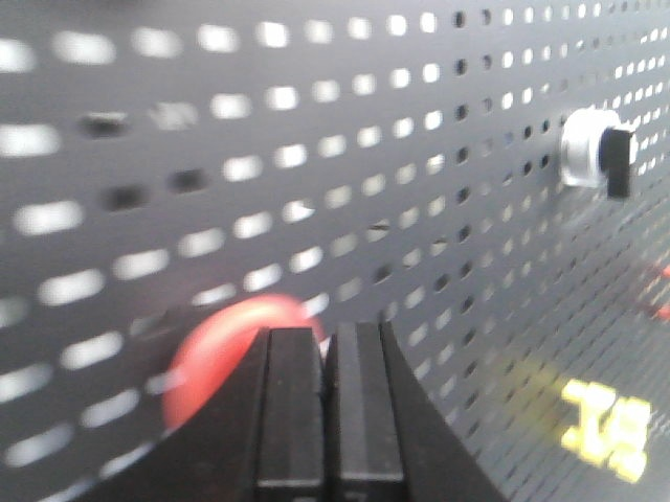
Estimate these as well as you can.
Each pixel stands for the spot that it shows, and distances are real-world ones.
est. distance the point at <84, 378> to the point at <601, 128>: 0.233 m
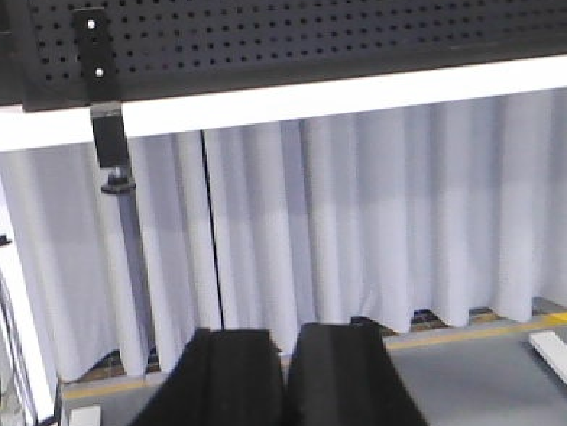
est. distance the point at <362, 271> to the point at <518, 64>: 0.970 m
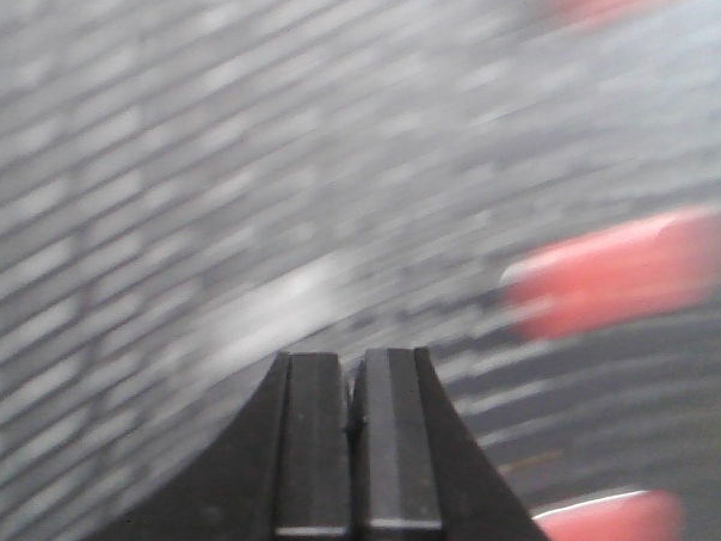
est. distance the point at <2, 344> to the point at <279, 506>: 0.157 m
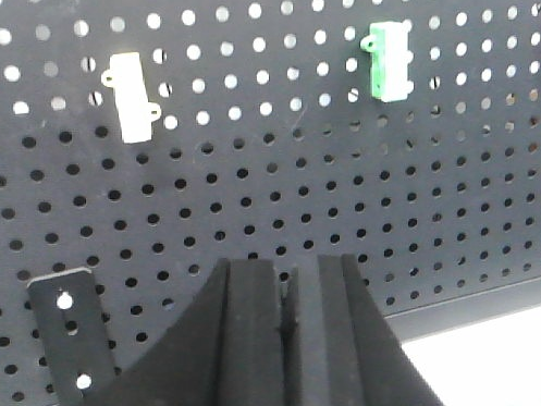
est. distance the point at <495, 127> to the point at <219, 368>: 0.274 m
